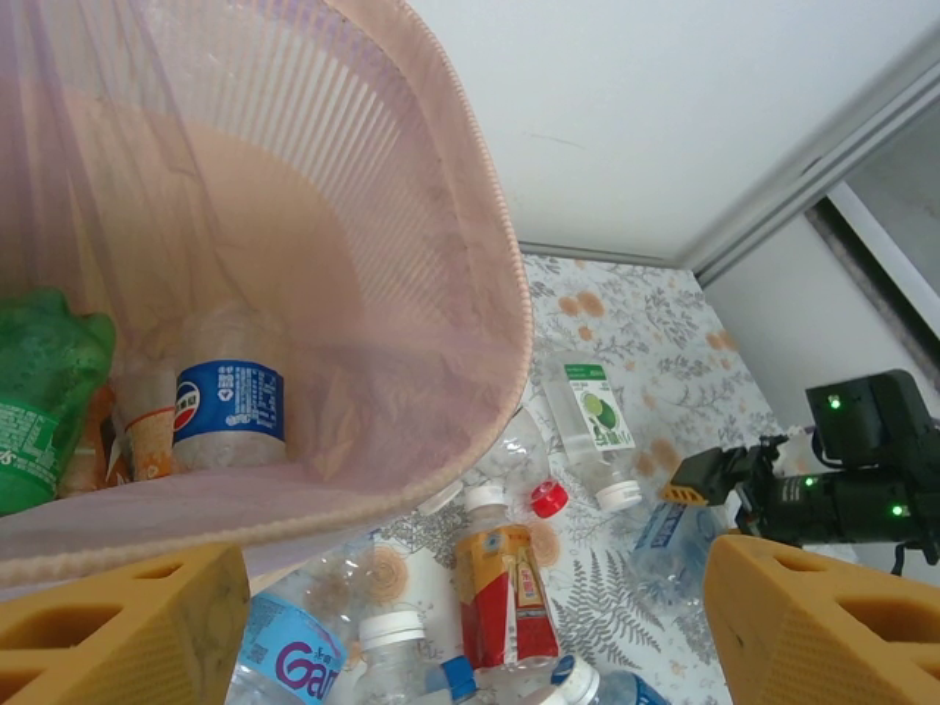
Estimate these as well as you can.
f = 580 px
<question>Going to the pink liner at 366,221 and then back again, does the gripper move leftward first, in the camera's view?</question>
<answer>yes</answer>
<question>Should the operator aim the camera further right or left to frame the blue label at 228,411 in the middle?</question>
<answer>left</answer>
<question>Which side of centre, left or right, is the only one the blue label at 228,411 is present in?</question>
<answer>left</answer>
